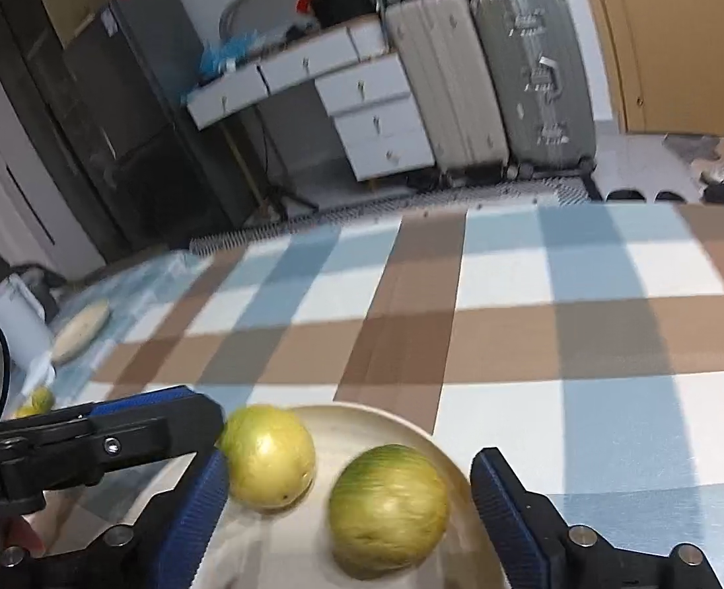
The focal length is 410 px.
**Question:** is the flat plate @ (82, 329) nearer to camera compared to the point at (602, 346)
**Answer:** nope

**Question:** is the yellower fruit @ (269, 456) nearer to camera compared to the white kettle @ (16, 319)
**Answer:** yep

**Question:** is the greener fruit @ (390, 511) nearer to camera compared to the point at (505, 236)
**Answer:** yep

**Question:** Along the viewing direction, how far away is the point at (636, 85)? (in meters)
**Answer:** About 1.469 m.

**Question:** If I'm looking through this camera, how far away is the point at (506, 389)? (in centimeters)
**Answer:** It's about 20.0 cm away.

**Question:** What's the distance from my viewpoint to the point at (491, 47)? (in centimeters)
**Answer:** Roughly 120.5 cm from the viewpoint.

